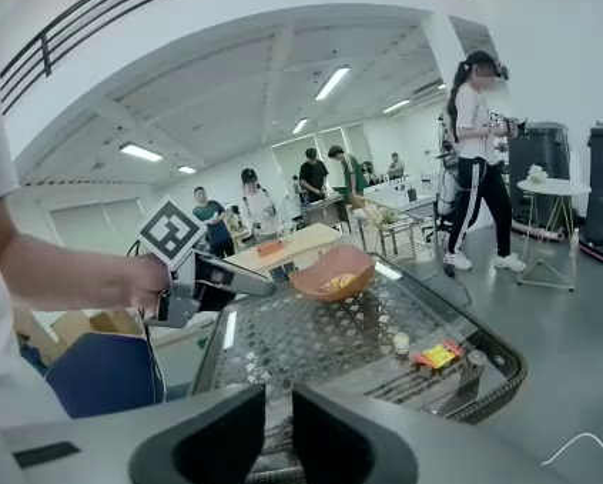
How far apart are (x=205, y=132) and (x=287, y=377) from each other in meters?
4.98

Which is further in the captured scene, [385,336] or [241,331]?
[241,331]

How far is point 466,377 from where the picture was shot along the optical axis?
255 mm

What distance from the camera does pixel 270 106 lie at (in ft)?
13.26

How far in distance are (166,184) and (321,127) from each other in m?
4.42

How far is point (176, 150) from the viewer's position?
416.7 cm

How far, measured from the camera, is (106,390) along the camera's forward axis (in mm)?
441

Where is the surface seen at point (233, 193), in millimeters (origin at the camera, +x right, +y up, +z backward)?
(-1774, 1313, -5553)

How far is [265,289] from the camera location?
11.40 inches

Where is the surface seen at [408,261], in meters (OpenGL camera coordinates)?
(1.061, -0.171, -2.042)

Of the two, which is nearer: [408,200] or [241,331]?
[241,331]

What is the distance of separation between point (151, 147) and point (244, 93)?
2.02 m

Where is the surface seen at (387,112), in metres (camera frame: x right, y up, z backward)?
(2.495, 3.836, -5.894)

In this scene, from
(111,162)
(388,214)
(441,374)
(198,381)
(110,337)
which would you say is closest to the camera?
(441,374)

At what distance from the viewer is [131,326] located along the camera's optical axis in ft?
8.90

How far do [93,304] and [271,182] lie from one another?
589.7cm

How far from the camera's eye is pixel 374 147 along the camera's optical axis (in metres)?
6.04

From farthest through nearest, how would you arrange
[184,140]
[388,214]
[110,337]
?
[184,140] > [388,214] > [110,337]

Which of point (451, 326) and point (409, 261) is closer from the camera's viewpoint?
point (451, 326)

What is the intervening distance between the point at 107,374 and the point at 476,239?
9.807 feet

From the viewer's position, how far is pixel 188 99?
261.9cm

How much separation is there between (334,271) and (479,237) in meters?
2.24

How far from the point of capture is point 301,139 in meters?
5.79
